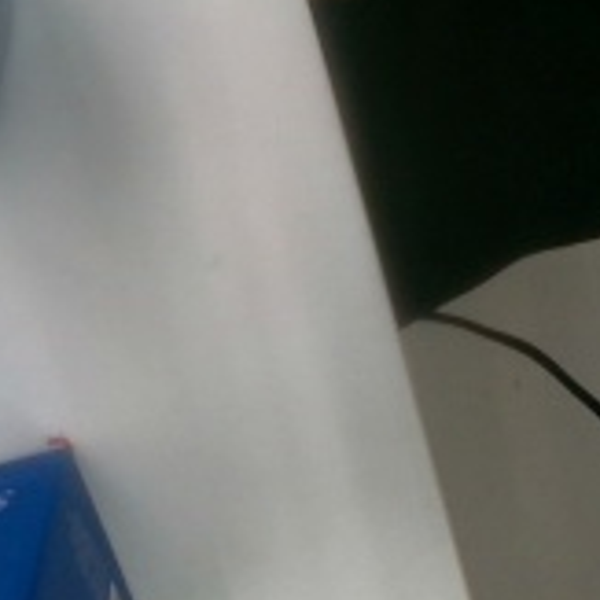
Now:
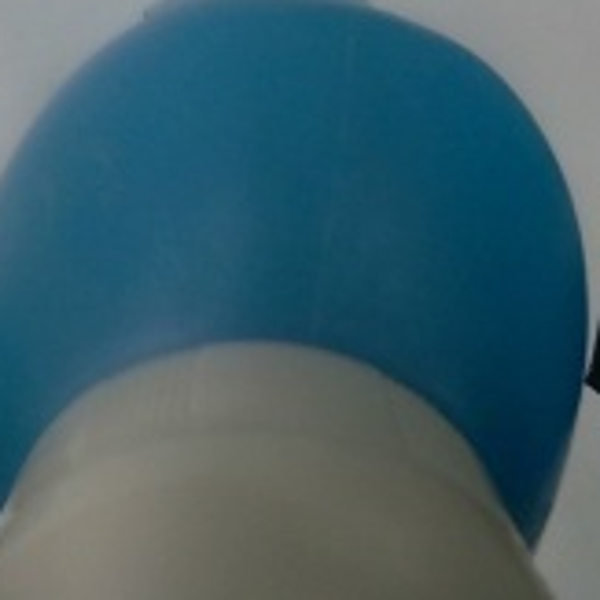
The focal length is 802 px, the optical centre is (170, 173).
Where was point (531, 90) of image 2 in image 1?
[148, 44]
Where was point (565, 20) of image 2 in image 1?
out of view
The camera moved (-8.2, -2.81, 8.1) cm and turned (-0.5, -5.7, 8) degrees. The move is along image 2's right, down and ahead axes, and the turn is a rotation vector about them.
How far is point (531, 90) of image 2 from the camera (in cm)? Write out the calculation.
Same point in image 1: (148, 44)
Lens distortion: small
Without the rotation = (148, 44) rotated by (0.5, 5.7, -8) degrees = (209, 35)
Disparity in x = 209 − 531 = -322 px
Pixels from centre = 209 − 170 = 39 px
Depth = (focal length × move right − pixels from centre × move ahead) ÷ disparity = (802 × (-8.2) − 39 × 8.1) ÷ (-322) = (-6576.4 − 315.9) ÷ (-322) = -6892.3 ÷ (-322) = 21.4 cm
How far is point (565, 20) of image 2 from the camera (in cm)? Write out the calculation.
Same point in image 1: out of view, so can't triangulate
Estimated depth ≈ 20.7 cm
